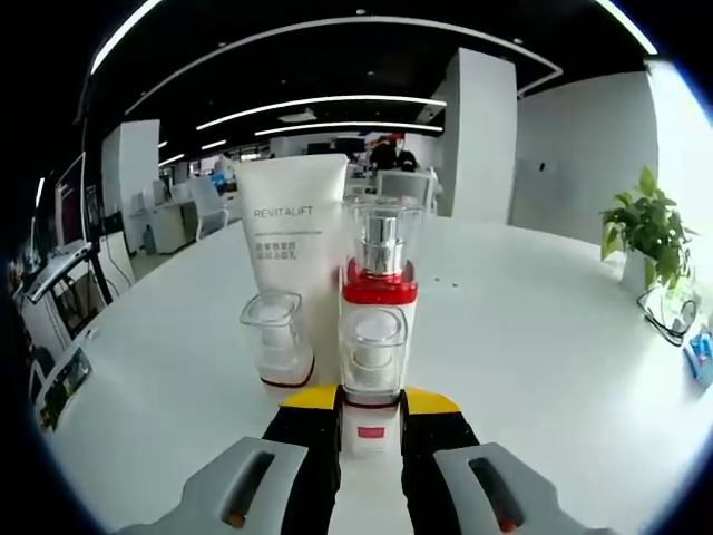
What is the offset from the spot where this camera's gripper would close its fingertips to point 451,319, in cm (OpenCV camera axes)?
(9.5, -0.2, 16.7)

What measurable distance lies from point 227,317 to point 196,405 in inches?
5.78

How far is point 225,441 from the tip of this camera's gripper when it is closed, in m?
0.15

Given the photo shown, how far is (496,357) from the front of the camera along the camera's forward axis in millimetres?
229

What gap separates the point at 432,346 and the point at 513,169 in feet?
9.07

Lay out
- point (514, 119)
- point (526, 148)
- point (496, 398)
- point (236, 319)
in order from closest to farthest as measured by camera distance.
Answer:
1. point (496, 398)
2. point (236, 319)
3. point (514, 119)
4. point (526, 148)

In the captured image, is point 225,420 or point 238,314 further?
point 238,314

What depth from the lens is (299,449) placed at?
5.3 cm

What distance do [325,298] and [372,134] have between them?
5608 millimetres

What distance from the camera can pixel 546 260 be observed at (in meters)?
0.52

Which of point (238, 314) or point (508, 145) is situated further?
point (508, 145)

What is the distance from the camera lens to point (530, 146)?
7.419 feet

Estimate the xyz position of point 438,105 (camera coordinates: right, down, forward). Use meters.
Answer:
(1.372, -3.526, 3.685)

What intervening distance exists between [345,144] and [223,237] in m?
4.44

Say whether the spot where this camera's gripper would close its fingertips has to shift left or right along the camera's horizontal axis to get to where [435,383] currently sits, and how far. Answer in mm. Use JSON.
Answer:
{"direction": "right", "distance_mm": 50}

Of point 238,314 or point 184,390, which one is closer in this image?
point 184,390

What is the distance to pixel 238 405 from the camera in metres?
0.17

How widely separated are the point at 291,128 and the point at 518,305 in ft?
18.38

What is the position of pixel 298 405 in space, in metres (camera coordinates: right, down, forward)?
(-0.029, 0.050, 0.081)

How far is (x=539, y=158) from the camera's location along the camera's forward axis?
2150mm

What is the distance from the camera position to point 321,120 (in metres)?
4.37

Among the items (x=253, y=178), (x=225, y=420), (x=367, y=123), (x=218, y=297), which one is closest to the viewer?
(x=253, y=178)

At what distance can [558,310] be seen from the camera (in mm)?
307

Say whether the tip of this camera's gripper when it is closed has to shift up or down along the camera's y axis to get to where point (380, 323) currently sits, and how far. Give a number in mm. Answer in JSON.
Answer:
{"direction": "up", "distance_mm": 36}

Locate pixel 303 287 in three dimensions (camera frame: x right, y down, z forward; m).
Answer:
(-0.033, 0.004, 0.114)

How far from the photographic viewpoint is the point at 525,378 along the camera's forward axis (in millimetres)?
196

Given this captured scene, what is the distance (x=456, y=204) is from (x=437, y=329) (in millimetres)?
2433
